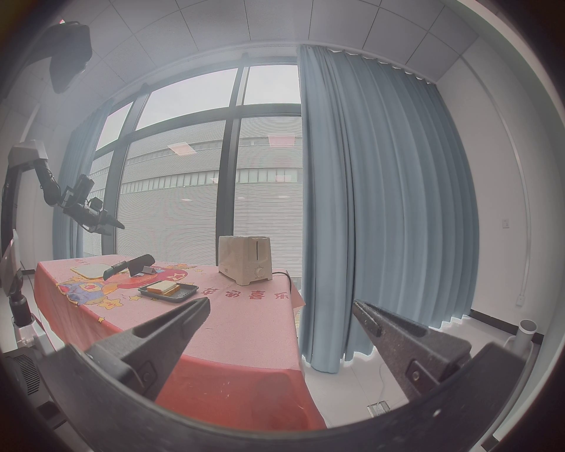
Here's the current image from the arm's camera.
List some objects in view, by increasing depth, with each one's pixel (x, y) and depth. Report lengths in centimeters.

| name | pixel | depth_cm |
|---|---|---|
| bread slice | [161, 287] | 34.5 |
| dark gray tray | [186, 290] | 39.7 |

